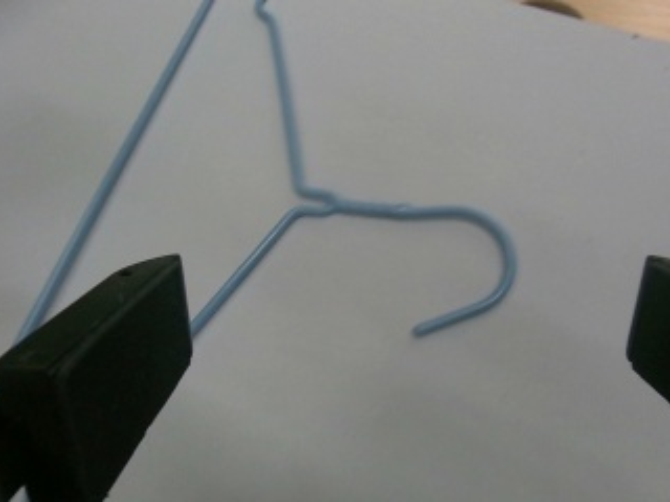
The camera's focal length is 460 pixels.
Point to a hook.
(509, 260)
